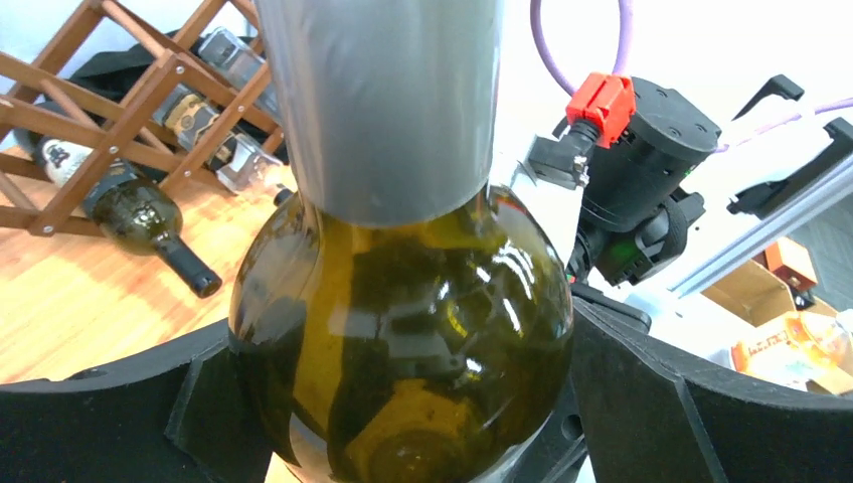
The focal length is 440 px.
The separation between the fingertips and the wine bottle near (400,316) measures 69 mm.
